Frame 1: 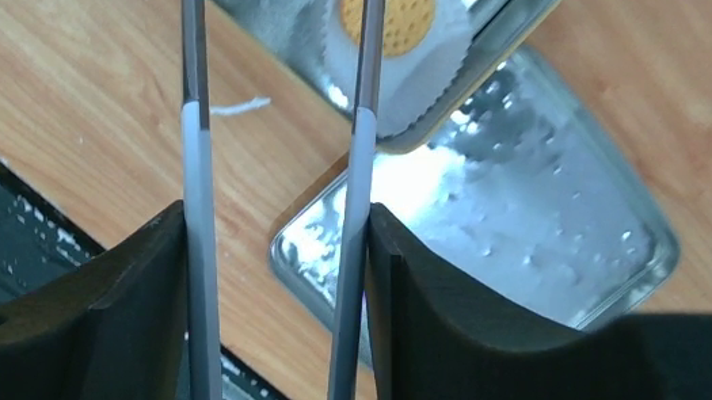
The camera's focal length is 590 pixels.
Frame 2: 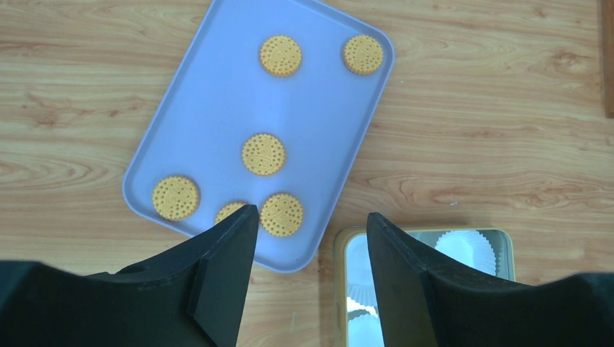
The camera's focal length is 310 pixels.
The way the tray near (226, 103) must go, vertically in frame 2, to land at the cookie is up.
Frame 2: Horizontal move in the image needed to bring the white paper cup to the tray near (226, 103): left.
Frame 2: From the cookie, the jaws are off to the right as seen in the photo.
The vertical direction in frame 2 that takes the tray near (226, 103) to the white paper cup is down.
